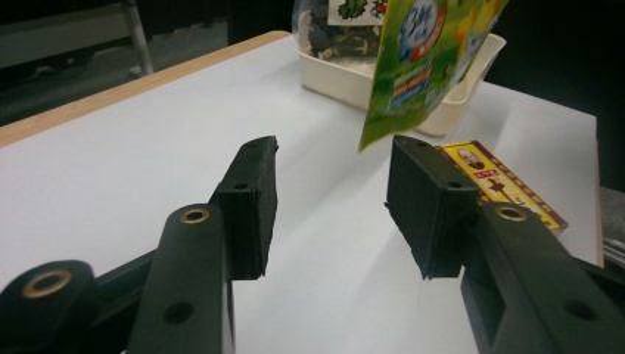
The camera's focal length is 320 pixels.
Where along the depth axis is the spot at (550, 264), counting from the camera?
~6.0 centimeters.
Give me the depth of the cream tray at (460, 108).
~34.9 centimeters.
Can you tell me whether the spot at (71, 264) or the spot at (210, 19) is closer to the camera?
The spot at (71, 264).
